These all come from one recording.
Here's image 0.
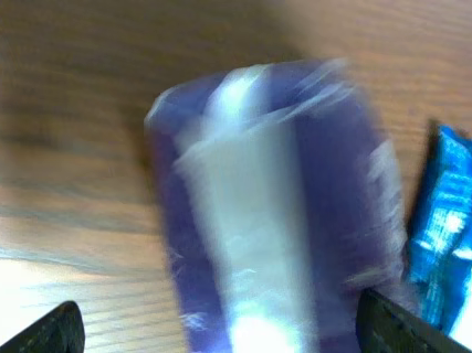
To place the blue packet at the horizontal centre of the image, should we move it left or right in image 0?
Left.
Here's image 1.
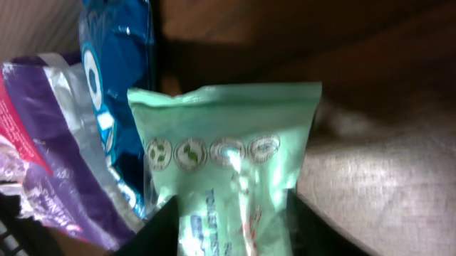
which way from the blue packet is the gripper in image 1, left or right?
Right.
